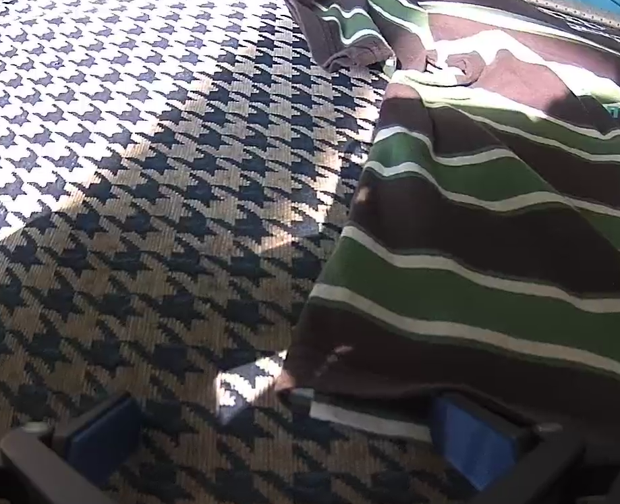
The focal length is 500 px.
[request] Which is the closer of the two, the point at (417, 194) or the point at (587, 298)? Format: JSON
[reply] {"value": "point at (587, 298)"}
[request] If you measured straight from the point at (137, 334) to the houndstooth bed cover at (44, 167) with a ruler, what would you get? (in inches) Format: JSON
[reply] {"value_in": 4.7}
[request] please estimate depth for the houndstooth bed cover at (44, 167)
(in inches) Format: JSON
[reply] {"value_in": 9.1}
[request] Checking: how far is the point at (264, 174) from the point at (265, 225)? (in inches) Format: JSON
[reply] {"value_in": 1.4}
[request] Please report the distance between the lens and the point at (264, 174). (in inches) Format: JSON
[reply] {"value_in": 9.4}
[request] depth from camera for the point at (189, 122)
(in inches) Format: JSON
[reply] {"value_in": 10.4}
